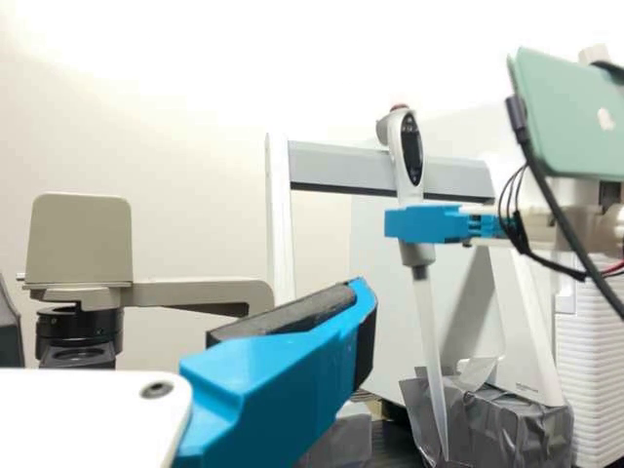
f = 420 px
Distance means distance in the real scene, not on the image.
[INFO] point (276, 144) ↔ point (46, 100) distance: 86 cm
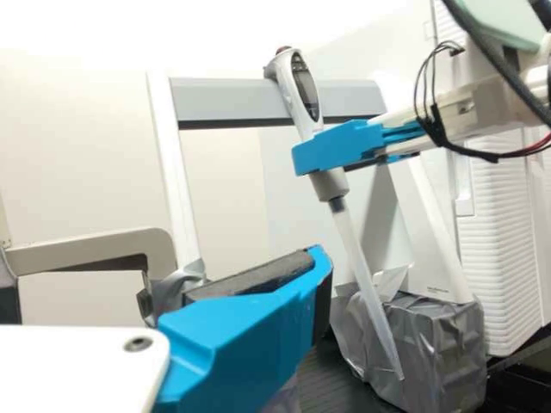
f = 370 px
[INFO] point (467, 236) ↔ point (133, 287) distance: 85 cm
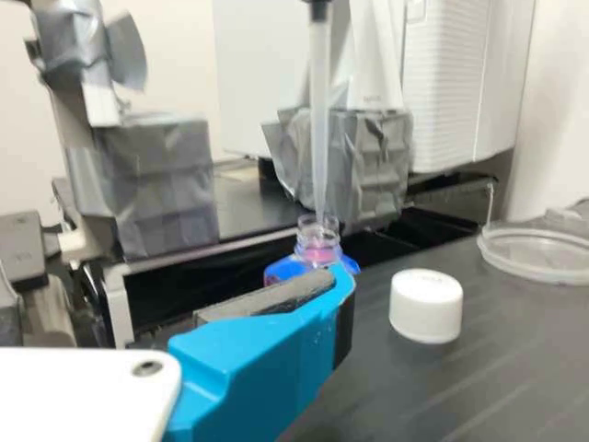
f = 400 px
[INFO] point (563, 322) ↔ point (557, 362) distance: 5 cm
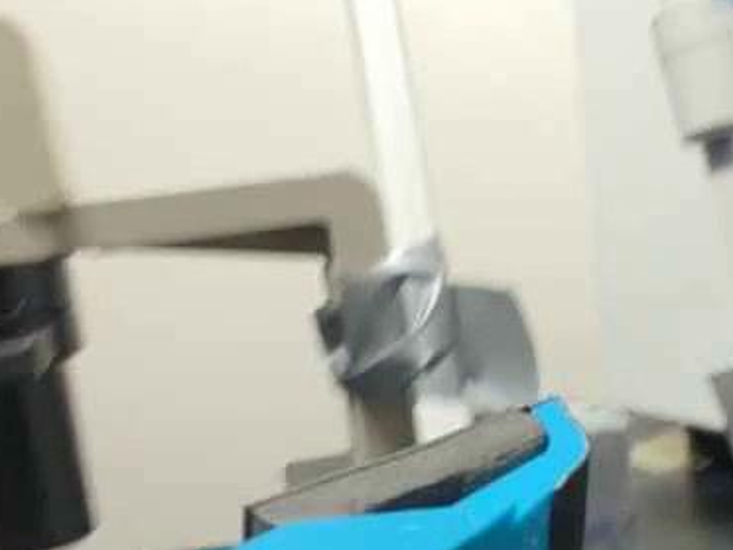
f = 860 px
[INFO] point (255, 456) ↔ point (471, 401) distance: 84 cm
